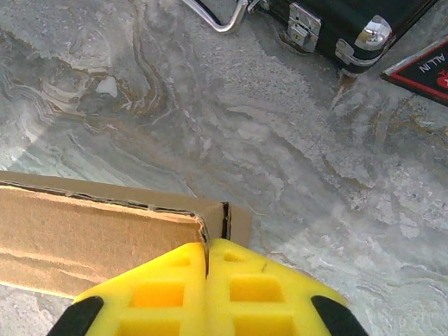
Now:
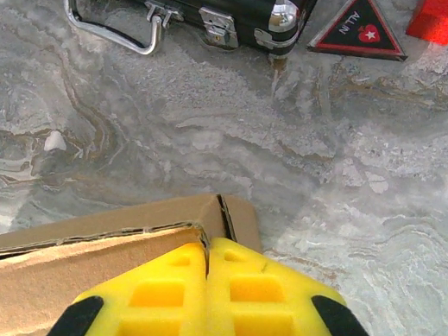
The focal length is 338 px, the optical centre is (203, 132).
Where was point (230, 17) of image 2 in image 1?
[319, 20]
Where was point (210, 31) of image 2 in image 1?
[292, 28]
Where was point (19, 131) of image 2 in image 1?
[77, 66]
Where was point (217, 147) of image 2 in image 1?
[261, 141]
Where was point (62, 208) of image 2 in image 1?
[96, 150]
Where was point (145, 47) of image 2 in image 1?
[222, 24]
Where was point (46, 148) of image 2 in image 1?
[98, 89]
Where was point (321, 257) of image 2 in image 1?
[329, 279]
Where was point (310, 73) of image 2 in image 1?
[375, 100]
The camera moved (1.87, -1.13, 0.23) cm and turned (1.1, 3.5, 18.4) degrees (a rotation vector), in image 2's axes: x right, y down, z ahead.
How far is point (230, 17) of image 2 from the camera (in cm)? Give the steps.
Match in image 1: (319, 20)
Lens distortion: small
With the camera's turn undone = (319, 20) rotated by (-1.1, -3.5, -18.4) degrees = (257, 2)
Shift in x = 257 − 230 = 27 px
Pixels from centre = 257 − 203 = 54 px
Depth = (focal length × move right − pixels from centre × move ahead) ÷ shift = (338 × 1.87 − 54 × 0.23) ÷ 27 = (632.06 − 12.42) ÷ 27 = 619.64 ÷ 27 = 22.9 cm
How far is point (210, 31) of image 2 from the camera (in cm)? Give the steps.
Match in image 1: (292, 28)
Lens distortion: small
With the camera's turn undone = (292, 28) rotated by (-1.1, -3.5, -18.4) degrees = (235, 17)
Shift in x = 235 − 210 = 25 px
Pixels from centre = 235 − 203 = 32 px
Depth = (focal length × move right − pixels from centre × move ahead) ÷ shift = (338 × 1.87 − 32 × 0.23) ÷ 25 = (632.06 − 7.36) ÷ 25 = 624.7 ÷ 25 = 25.0 cm
